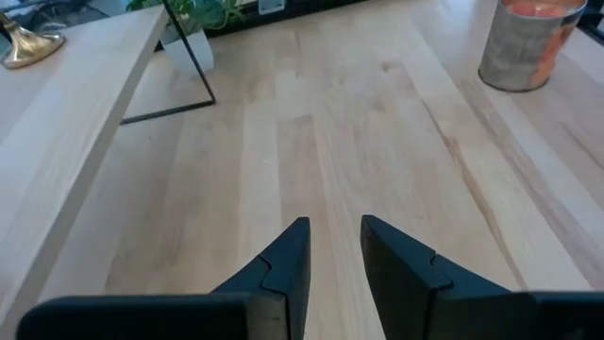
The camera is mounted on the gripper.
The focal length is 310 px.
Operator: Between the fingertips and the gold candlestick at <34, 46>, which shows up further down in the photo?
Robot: the fingertips
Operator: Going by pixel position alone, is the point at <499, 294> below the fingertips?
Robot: yep
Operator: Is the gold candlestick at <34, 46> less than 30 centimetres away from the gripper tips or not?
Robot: nope
